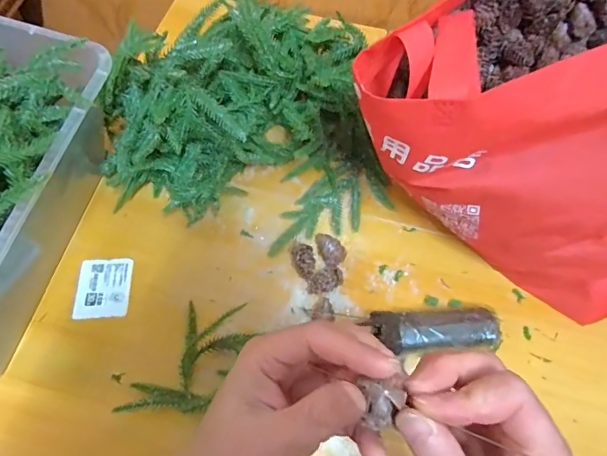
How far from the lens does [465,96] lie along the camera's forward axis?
10.64 inches

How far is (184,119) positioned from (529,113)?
11.32 inches

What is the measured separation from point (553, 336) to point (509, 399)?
0.930 ft

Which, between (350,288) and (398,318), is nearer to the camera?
(398,318)

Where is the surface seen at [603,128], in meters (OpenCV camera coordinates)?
(0.206, -0.068, 0.311)

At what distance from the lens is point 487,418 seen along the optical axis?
184 mm

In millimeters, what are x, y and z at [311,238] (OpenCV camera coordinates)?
(8, 11, 456)

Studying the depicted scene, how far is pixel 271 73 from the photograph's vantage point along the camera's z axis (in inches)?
18.21

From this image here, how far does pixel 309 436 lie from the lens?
0.642ft

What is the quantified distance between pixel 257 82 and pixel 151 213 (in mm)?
176

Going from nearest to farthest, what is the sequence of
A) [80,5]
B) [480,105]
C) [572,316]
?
[480,105] → [572,316] → [80,5]

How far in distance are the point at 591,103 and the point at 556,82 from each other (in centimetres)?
3.5

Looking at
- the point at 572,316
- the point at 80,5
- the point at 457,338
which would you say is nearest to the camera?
the point at 457,338

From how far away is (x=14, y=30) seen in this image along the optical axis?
15.36 inches

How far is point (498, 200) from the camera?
0.36 metres

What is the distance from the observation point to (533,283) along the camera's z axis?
433mm

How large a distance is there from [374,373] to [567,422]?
0.977 ft

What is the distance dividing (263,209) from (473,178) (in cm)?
21.4

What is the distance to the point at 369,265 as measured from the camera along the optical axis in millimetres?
447

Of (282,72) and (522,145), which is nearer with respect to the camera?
(522,145)

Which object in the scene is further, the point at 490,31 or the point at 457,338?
the point at 490,31

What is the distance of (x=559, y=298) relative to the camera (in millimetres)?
425

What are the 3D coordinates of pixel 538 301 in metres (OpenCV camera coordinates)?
(0.226, 0.070, 0.435)
